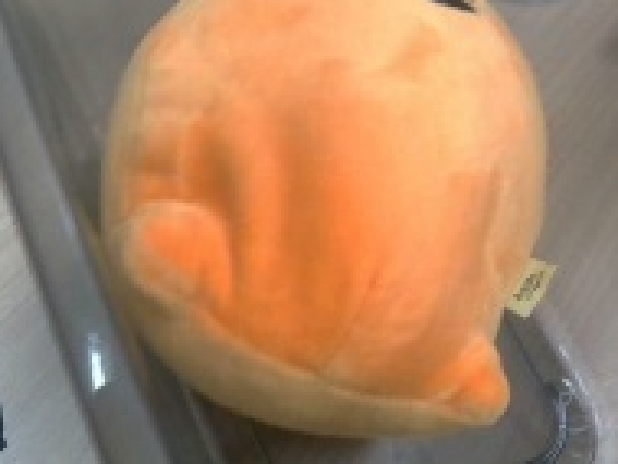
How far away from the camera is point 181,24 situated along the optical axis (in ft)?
0.59

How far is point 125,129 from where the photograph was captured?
0.17m

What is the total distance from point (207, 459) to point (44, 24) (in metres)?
0.20

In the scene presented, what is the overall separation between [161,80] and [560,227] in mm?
174

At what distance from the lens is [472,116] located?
0.549 ft

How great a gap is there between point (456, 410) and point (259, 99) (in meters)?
0.09

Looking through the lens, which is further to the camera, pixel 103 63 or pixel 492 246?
pixel 103 63

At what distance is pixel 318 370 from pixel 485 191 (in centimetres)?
5.7

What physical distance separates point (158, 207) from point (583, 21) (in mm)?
243

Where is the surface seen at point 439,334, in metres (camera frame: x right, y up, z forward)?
(0.030, -0.024, 0.166)

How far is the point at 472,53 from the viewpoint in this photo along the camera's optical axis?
17.4 cm

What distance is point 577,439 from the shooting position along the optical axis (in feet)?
0.80

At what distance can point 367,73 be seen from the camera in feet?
0.53

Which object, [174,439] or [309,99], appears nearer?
[309,99]

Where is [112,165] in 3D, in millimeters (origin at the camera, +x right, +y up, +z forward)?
(-49, 17, 176)

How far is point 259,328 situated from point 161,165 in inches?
1.79

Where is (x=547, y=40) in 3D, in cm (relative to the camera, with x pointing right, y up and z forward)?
(10.3, 8.3, 32.2)

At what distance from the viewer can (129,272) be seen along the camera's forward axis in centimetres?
16.2

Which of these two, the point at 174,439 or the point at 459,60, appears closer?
the point at 459,60

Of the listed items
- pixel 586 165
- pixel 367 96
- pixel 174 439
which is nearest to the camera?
pixel 367 96

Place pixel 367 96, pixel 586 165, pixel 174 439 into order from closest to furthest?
1. pixel 367 96
2. pixel 174 439
3. pixel 586 165

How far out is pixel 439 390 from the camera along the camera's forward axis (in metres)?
0.17

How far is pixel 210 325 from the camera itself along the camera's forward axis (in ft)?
0.53
